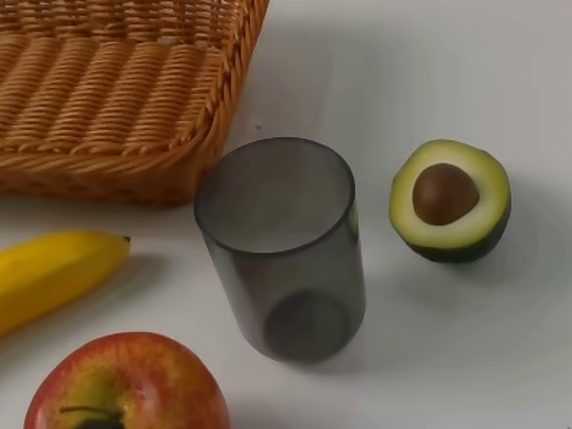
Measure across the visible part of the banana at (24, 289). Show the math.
True size ≈ 3.8 cm
Endpoints: (3, 250), (40, 318)
Size in the image = sqrt((40 - 3)^2 + (318 - 250)^2) = 77 px
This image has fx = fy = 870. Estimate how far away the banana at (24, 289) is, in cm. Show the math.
Distance = focal length * true size / size in the image = 870 * 3.8 / 77 = 42.9 cm
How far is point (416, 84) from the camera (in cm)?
56.3
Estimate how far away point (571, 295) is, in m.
0.446
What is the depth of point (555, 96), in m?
0.549
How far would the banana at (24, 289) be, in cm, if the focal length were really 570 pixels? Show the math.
Distance = focal length * true size / size in the image = 570 * 3.8 / 77 = 28.1 cm
